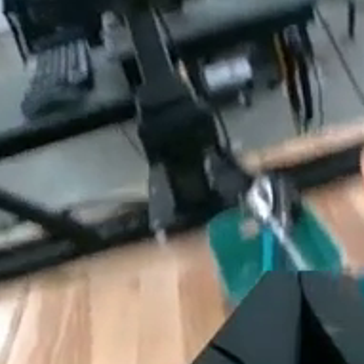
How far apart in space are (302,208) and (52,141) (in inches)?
27.98

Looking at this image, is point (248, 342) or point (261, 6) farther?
point (261, 6)

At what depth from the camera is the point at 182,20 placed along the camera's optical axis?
4.193 ft

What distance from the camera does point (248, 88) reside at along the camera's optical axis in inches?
151.51

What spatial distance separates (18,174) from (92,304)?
9.615 ft

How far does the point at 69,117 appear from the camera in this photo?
1.179 m

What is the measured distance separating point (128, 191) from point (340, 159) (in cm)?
31.2

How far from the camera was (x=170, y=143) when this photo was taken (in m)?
0.724

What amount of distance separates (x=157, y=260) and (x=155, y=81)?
206 millimetres

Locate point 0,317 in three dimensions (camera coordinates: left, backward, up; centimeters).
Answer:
(19.8, -70.5, -15.0)

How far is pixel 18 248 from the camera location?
0.819 metres

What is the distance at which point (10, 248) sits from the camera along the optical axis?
827 millimetres

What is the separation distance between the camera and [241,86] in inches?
148.69

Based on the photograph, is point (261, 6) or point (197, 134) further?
point (261, 6)

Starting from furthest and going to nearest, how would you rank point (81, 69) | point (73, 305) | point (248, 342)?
1. point (81, 69)
2. point (73, 305)
3. point (248, 342)

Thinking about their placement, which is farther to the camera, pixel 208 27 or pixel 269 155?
pixel 208 27

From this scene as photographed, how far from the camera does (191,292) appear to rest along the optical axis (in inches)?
24.98

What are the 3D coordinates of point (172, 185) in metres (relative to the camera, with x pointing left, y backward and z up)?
(0.010, -0.770, -0.005)

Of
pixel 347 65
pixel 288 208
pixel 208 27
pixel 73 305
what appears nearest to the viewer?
pixel 288 208

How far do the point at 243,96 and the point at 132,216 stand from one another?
122.26 inches

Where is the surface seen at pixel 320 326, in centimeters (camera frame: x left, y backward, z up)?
(-1.8, -8.0, -1.9)

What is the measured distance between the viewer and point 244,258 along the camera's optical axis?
24.83 inches

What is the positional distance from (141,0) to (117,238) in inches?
14.89
